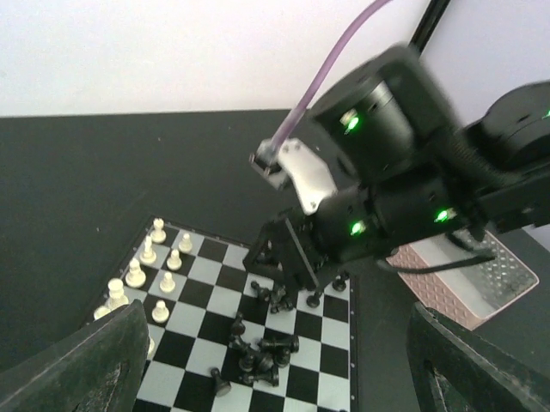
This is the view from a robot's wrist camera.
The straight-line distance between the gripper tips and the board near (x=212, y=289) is 11 inches.
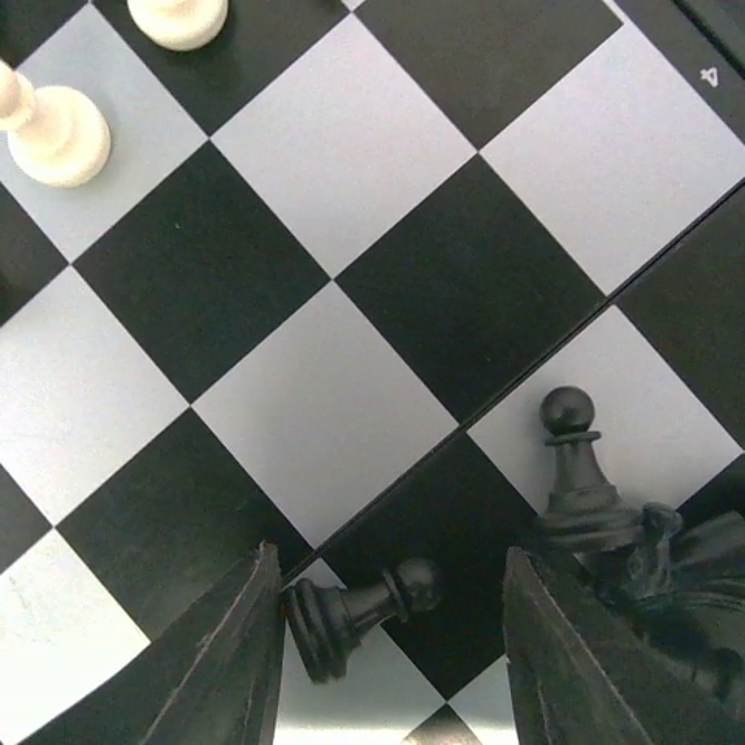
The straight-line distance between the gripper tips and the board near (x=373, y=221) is 2 inches.
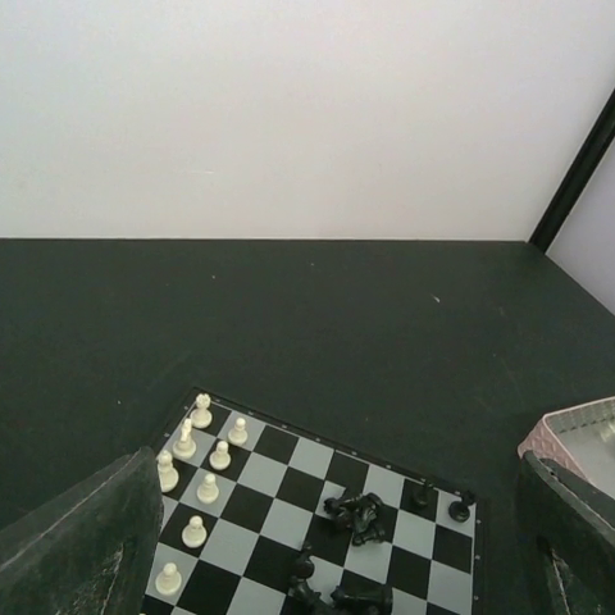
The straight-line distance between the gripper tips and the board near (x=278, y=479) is 13 inches.
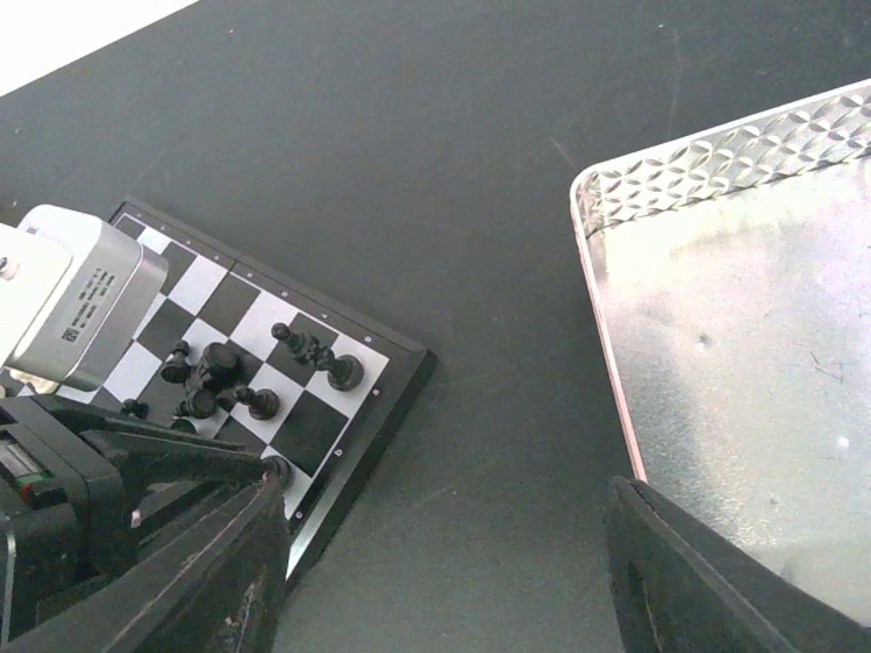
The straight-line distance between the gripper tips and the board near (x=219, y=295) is 10 inches.
